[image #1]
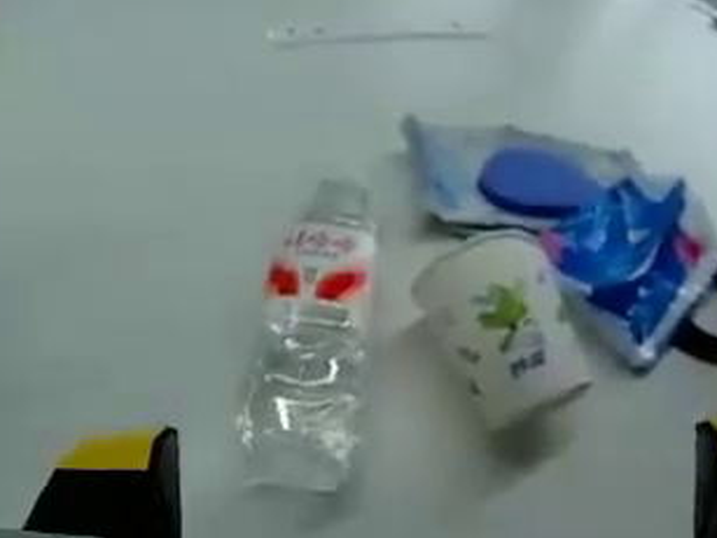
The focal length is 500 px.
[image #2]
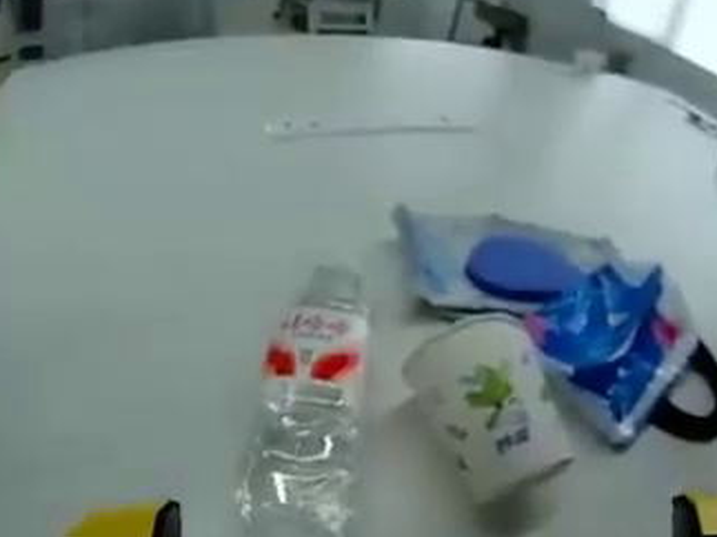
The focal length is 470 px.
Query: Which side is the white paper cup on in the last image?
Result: right
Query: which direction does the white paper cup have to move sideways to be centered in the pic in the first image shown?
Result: left
